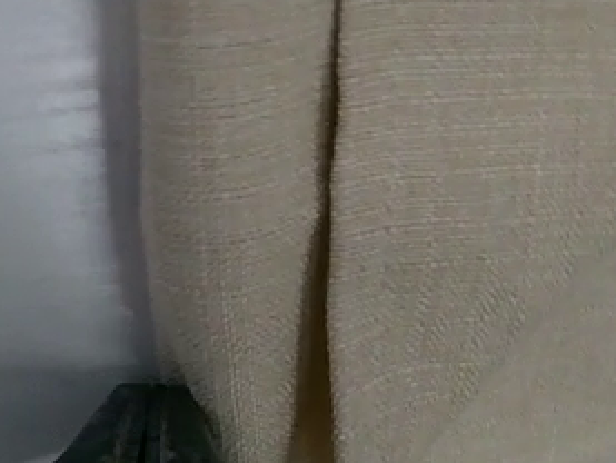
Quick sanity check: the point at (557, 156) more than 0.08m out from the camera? yes
